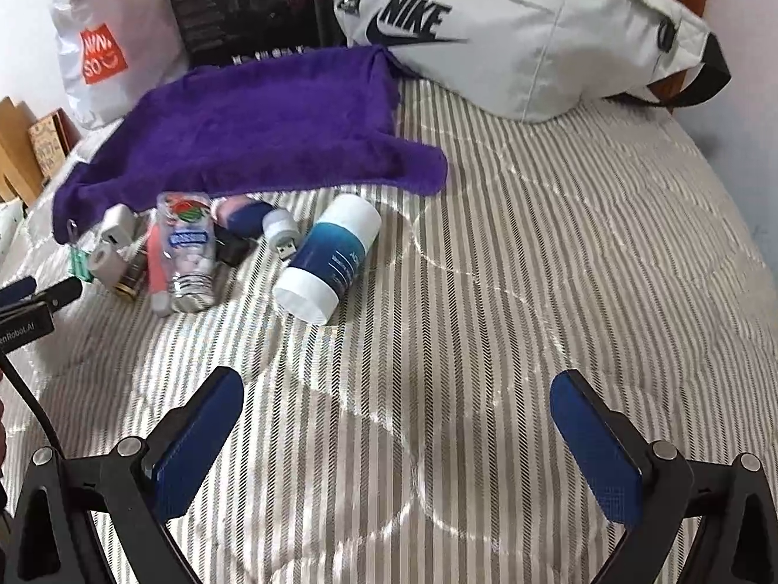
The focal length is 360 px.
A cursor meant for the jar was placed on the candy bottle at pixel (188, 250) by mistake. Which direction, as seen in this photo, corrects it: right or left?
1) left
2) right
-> 2)
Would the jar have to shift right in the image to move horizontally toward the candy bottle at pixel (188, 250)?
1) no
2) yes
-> 1)
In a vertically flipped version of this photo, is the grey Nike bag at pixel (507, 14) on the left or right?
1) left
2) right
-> 2)
